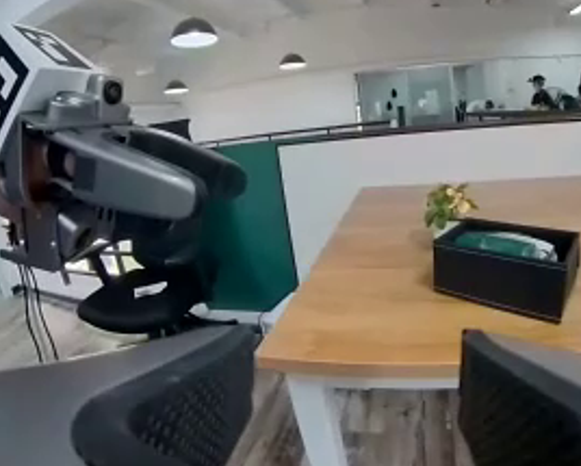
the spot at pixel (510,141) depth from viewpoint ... 44 inches.
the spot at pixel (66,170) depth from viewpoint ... 8 inches.
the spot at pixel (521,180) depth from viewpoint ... 44 inches.
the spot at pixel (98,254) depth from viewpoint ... 61 inches.
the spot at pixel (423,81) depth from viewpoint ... 205 inches.
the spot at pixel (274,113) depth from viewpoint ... 250 inches.
